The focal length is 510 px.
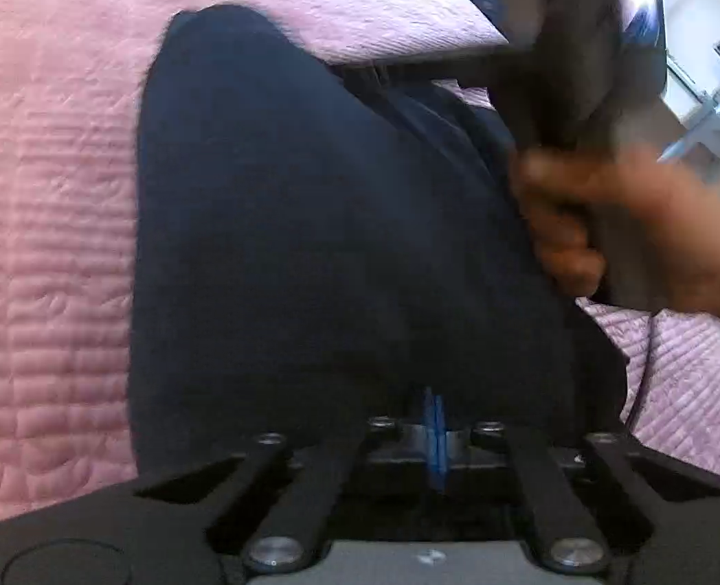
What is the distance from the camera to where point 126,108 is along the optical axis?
26.0cm

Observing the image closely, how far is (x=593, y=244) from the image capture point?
23.4cm

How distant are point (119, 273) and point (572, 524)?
199mm

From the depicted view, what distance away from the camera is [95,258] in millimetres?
203

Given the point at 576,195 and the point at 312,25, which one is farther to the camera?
the point at 312,25

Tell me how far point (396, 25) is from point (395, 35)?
0.037m

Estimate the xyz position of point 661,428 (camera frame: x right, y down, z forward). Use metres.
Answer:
(0.239, 0.114, 0.354)

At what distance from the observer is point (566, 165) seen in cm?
21.3

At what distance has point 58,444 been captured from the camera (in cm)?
15.5

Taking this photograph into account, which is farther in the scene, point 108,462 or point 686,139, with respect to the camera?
point 686,139

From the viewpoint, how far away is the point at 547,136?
214 millimetres

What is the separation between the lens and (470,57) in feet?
0.669

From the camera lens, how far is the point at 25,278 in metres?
0.179

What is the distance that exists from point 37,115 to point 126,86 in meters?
0.064

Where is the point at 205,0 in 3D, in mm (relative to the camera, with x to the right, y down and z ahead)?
(-141, -245, 375)

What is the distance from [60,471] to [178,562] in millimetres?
125

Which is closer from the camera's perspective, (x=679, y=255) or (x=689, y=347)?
(x=679, y=255)
